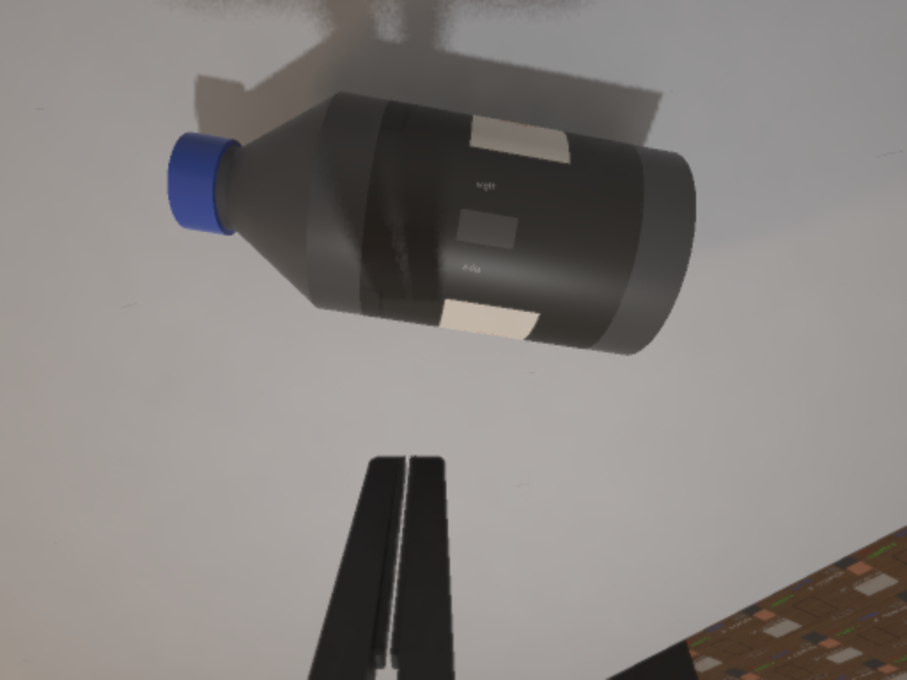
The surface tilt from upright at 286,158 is 35°.
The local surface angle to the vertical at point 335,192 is 62°.
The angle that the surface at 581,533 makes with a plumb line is 90°.
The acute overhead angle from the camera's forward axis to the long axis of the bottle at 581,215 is 83°.
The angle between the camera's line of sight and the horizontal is 55°.
